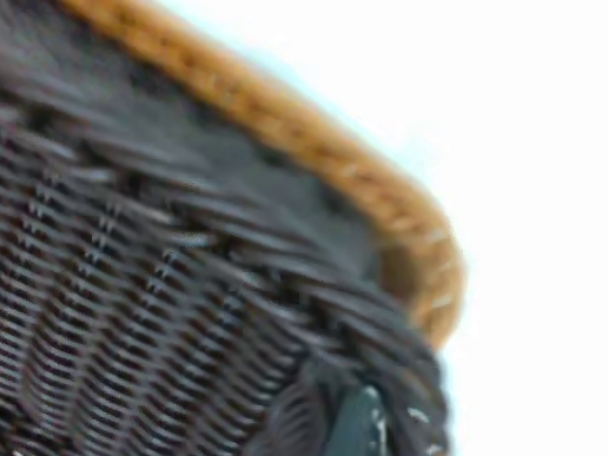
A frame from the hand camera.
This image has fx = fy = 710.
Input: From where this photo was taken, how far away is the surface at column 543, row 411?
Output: 32.5 centimetres
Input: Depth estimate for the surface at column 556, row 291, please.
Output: 31.8 centimetres
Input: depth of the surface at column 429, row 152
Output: 31.7 centimetres
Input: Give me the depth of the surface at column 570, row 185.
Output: 31.3 centimetres
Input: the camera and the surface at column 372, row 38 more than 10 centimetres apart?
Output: Yes
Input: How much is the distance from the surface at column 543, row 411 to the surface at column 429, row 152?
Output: 12.9 centimetres
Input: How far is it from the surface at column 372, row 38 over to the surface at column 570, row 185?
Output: 10.7 centimetres
